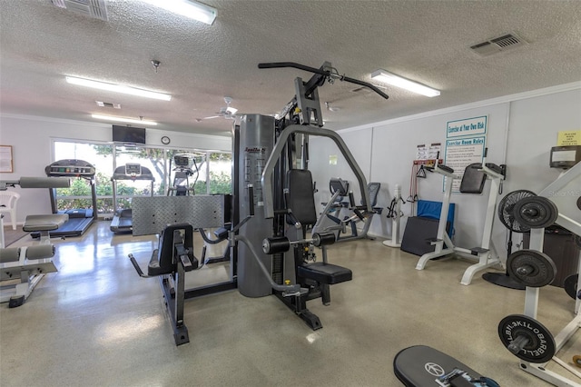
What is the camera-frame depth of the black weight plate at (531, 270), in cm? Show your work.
Edges: (506, 268), (556, 268)
Physical size parallel to the image plane ≈ 34.5 cm
Size in the image = 556 − 506 = 50 px
Focal length ≈ 250 px
Depth = focal length × physical size ÷ size in the image = 250 × 34.5 ÷ 50 = 172.5 cm
